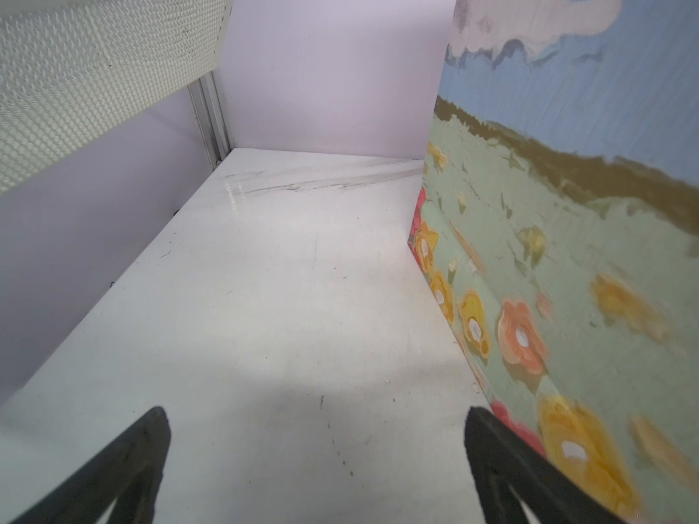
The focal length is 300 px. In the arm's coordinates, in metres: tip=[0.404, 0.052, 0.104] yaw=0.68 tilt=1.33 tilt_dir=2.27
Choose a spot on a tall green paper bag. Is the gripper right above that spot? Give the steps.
Tall green paper bag: at (589, 272)
Spot straight below the gripper: (328, 502)
Gap right in the picture: about 0.098 m
Gap up in the picture: about 0.037 m
Picture right, in the arm's axes = (cos(yaw), sin(yaw)) = (cos(0.68), sin(0.68)) = (0.778, 0.629)
Picture up, in the arm's axes = (-sin(yaw), cos(yaw)) = (-0.629, 0.778)
Move = gap right * picture right + gap up * picture up = 0.098 * (0.778, 0.629) + 0.037 * (-0.629, 0.778) = (0.053, 0.090) m
Target = tip + move = (0.404, 0.052) + (0.053, 0.090) = (0.457, 0.142) m
Length of the move = sqrt(0.053^2 + 0.090^2) = 0.104 m
Lined up (within 0.02 m)? 0.104 >= 0.02, so no
